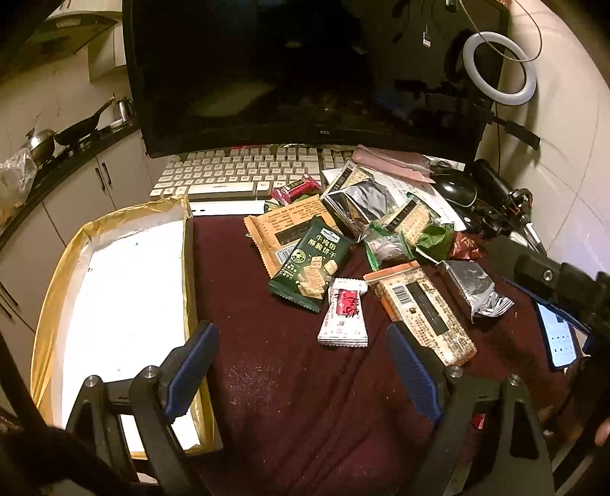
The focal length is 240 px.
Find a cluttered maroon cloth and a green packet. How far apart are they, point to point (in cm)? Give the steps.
Cluttered maroon cloth: pixel (310, 417), depth ≈ 13.8 cm
Green packet: pixel (301, 281), depth ≈ 21.4 cm
Difference in the image plane ≈ 9.1 cm
Depth difference = 21.4 - 13.8 = 7.6 cm
Total distance = √(difference in the image plane² + depth difference²) = √(9.1² + 7.6²) = 11.9 cm
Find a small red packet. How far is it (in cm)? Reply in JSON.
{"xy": [305, 185], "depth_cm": 30.6}
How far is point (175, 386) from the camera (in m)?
0.07
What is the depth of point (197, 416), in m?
0.11
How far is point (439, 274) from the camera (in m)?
0.24
